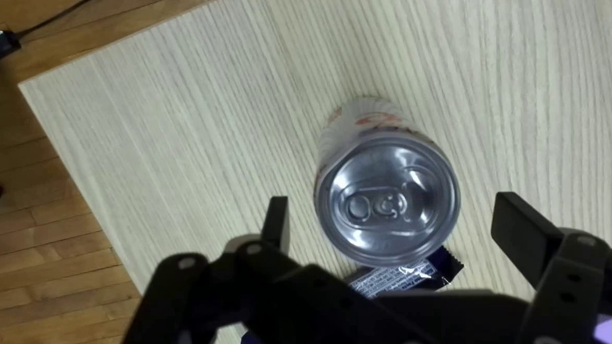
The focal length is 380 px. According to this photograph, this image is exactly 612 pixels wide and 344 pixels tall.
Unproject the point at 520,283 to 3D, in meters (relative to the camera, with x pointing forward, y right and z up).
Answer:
(0.263, 0.152, -0.078)

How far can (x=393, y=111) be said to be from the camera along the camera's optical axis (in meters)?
0.192

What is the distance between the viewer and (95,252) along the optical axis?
1.133 meters

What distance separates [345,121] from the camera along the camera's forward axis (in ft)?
0.593

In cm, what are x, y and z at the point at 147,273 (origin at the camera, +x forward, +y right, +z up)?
(28.4, -11.6, -7.4)

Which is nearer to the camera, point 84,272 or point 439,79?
point 439,79

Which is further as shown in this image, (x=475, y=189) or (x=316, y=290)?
(x=475, y=189)

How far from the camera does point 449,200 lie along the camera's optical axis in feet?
0.456

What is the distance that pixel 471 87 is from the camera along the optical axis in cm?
22.5

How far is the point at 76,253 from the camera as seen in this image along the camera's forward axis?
1.139 meters

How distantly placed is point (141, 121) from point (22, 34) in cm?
97.6

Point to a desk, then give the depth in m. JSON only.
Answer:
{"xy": [166, 113], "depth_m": 0.245}

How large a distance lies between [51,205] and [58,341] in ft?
1.562

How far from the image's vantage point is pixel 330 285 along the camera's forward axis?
88 mm

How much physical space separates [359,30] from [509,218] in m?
0.136

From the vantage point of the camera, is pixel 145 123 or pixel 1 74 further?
pixel 1 74

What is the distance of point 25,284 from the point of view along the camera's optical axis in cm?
118.8

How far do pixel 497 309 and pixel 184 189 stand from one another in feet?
0.709
